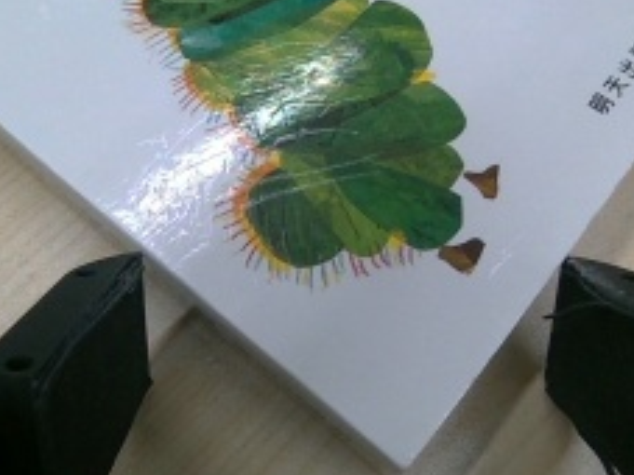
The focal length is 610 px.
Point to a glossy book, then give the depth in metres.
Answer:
(322, 152), 0.104 metres

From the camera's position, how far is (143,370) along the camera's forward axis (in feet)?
0.292

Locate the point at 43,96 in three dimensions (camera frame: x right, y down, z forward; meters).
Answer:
(-0.049, -0.025, 0.107)

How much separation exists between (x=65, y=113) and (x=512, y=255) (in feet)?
0.261

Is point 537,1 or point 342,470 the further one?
point 537,1

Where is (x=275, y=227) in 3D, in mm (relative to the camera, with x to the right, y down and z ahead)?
(-7, -1, 98)

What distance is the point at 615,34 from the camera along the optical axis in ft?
0.383

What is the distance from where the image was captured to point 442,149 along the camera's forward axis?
105 millimetres

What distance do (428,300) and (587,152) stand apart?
0.130ft

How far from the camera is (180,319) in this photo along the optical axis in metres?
0.108

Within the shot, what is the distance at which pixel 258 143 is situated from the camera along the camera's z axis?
0.342 ft

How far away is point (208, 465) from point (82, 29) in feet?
0.269

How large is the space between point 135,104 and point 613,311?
0.270ft

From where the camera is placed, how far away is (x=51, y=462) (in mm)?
62

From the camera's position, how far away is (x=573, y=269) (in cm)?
9.6

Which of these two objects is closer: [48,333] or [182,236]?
[48,333]

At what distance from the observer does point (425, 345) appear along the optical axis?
0.300ft

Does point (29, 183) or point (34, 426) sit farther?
point (29, 183)
